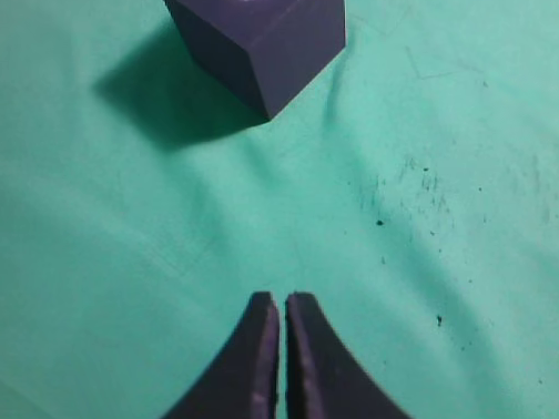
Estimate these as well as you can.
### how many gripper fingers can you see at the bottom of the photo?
two fingers

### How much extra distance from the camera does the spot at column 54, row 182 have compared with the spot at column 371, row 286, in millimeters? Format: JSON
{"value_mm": 57}

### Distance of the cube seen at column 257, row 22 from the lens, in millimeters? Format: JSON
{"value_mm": 306}

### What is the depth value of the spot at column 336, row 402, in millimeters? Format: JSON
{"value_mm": 77}

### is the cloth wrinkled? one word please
yes

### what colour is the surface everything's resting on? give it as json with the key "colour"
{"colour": "green"}

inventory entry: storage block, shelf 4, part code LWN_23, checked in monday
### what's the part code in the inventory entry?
the part code is LWN_23.

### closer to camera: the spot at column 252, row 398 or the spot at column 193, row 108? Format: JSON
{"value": "spot at column 252, row 398"}

